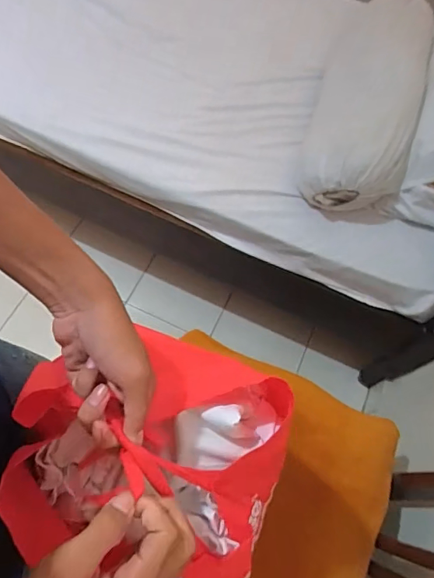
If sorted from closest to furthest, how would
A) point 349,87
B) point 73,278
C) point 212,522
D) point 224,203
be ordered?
point 73,278 < point 212,522 < point 224,203 < point 349,87

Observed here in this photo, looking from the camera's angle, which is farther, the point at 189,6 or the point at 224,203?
the point at 189,6

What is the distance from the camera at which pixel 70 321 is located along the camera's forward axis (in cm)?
34.9

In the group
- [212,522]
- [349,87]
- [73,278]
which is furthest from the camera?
[349,87]

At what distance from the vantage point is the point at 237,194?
3.495ft

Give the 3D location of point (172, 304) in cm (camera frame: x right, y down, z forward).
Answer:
(-15.2, 5.1, 151.2)

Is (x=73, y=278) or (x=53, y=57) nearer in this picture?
(x=73, y=278)

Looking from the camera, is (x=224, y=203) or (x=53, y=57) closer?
(x=224, y=203)

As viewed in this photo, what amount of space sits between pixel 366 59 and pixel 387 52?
0.058m

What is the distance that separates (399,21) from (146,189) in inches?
34.55

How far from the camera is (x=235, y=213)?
3.484ft

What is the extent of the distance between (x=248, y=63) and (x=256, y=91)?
94mm

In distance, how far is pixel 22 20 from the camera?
4.359ft

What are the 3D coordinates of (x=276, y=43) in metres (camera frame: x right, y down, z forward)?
(0.174, -0.725, 1.313)

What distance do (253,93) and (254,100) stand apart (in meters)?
0.026

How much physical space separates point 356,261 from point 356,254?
1.5cm

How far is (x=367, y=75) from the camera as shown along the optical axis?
1.252 m

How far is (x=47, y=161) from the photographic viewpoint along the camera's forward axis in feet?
3.753

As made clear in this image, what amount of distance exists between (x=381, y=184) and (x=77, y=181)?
0.758 metres

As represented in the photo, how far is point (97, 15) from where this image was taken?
134.0 cm

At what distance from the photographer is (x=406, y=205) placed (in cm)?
104.8

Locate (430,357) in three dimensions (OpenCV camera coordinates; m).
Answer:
(0.538, 0.172, 1.154)

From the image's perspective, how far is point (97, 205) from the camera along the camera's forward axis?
124.2 cm
